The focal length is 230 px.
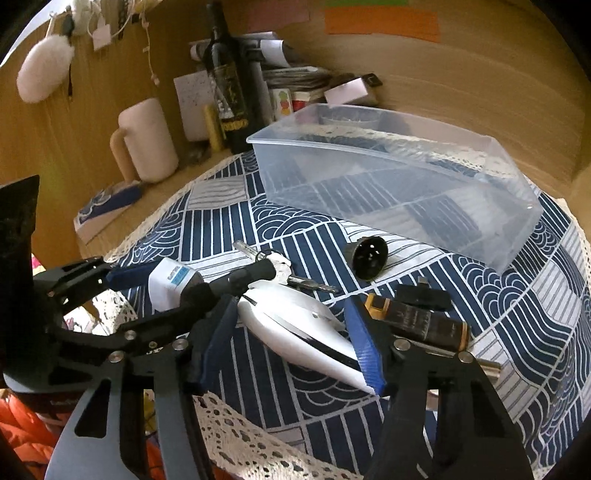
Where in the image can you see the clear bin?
(399, 181)

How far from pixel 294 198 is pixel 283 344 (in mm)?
146

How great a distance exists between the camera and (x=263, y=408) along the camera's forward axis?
103 mm

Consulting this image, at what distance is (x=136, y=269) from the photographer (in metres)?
0.144

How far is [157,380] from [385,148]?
367 millimetres

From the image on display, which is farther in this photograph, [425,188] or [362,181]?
[362,181]

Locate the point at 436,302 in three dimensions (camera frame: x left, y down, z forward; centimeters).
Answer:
(-10.2, 4.1, 13.1)

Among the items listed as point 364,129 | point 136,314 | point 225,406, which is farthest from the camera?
point 364,129

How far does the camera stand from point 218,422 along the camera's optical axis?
0.096m

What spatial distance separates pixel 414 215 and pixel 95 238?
16.73 inches

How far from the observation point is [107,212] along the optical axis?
282 mm

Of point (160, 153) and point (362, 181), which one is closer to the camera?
point (362, 181)

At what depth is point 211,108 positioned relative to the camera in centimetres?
34.9

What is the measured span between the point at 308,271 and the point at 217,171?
228mm

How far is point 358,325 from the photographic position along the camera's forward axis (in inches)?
3.56

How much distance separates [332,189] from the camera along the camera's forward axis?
185 mm

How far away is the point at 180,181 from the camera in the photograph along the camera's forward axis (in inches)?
13.30

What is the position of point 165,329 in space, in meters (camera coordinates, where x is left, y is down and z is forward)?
(0.066, 0.046, 0.103)
